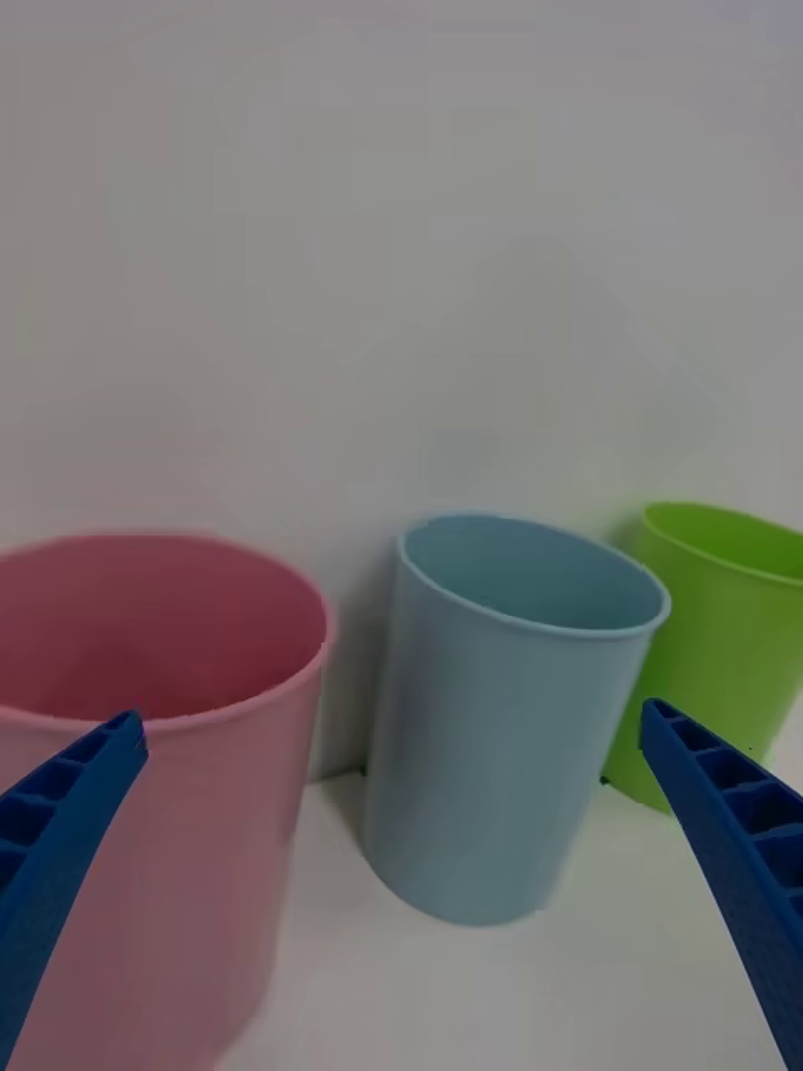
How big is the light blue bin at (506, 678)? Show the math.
Real size ≈ 26.5 cm
Opposite edges: (400, 895), (553, 529)
Size in the image = √((553 - 400)² + (895 - 529)²) = 397 px
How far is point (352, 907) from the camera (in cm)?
41.4
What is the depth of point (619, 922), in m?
0.433
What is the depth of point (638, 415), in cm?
52.9
